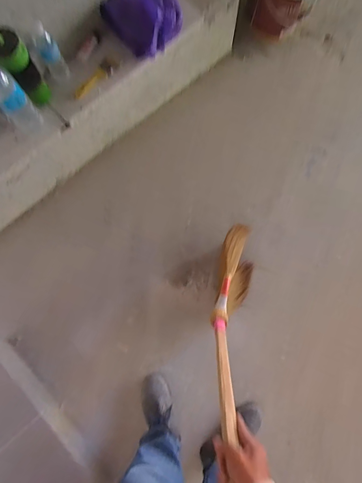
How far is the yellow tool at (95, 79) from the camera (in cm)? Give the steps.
Edge pixels: (112, 61), (77, 99)
Actual size across the view: about 16.1 cm
Size in pixels = sqrt((112 - 77)^2 + (99 - 61)^2) = 52 px
Focal length: about 310 px
Distance from the camera = focal length * actual size / size in pixels = 310 * 16.1 / 52 = 96.0 cm
